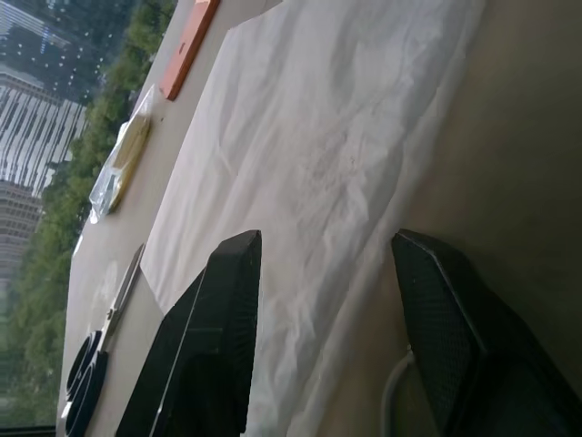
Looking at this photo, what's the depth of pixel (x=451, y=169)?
Maybe 9.5 cm.
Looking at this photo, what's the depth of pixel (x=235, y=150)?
Maybe 21.2 cm.
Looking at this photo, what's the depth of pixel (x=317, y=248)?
Maybe 11.8 cm.
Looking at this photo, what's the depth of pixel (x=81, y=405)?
Maybe 27.8 cm.
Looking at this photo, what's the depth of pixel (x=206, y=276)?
Maybe 7.3 cm.
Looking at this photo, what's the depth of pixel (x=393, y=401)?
Maybe 8.4 cm.
